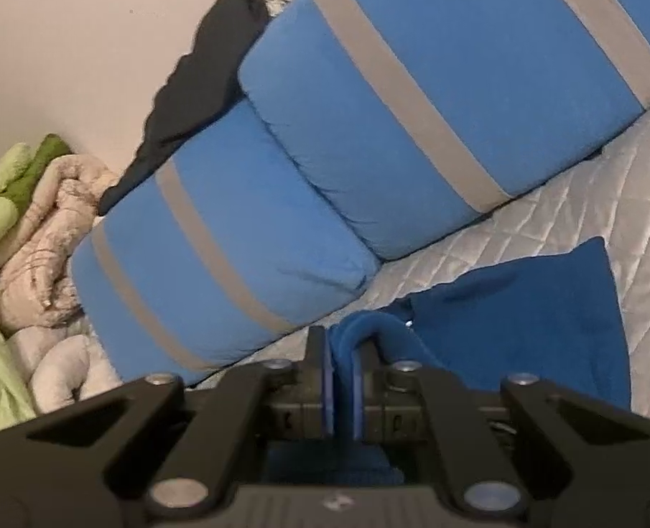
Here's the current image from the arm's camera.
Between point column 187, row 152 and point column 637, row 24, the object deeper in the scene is point column 187, row 152.
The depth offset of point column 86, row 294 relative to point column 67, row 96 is -17.4 cm.
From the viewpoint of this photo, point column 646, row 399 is 30.3 cm away.
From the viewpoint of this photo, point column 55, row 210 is 112.1 cm away.
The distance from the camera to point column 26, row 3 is 95.2 cm.
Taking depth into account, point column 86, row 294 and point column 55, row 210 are 30.2 cm apart.
